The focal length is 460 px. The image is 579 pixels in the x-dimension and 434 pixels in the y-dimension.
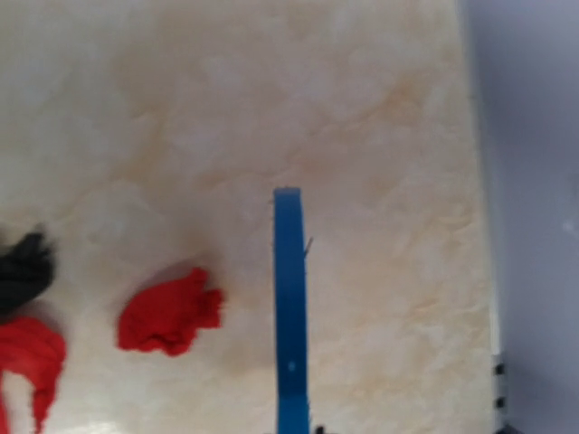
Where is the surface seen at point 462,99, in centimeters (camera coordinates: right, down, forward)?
(12.4, -8.2, 30.4)

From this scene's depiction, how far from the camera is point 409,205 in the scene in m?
0.270

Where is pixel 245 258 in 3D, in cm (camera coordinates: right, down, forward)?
(-1.8, 1.9, 21.4)

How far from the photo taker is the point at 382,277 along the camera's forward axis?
0.843 ft

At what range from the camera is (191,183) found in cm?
20.1

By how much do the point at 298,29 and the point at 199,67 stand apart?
6.2 centimetres

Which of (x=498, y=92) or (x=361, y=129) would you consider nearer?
(x=361, y=129)

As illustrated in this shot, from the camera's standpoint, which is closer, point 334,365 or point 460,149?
point 334,365

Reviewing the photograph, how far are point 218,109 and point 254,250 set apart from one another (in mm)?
68

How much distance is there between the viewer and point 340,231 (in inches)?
9.56

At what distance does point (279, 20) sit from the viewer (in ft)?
0.749

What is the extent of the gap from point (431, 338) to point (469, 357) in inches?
1.84

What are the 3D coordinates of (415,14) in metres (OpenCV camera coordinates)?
(0.086, -0.133, 0.283)

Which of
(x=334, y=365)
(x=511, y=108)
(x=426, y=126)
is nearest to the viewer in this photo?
(x=334, y=365)

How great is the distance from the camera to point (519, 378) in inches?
14.38

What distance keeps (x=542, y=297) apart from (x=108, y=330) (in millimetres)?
330

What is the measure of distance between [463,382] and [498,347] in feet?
0.156

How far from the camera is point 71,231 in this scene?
0.571 feet

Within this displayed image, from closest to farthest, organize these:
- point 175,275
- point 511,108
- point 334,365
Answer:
point 175,275 < point 334,365 < point 511,108

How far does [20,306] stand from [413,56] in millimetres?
258

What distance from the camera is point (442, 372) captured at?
0.283 metres

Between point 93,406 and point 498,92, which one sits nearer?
point 93,406

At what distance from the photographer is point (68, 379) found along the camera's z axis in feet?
0.558
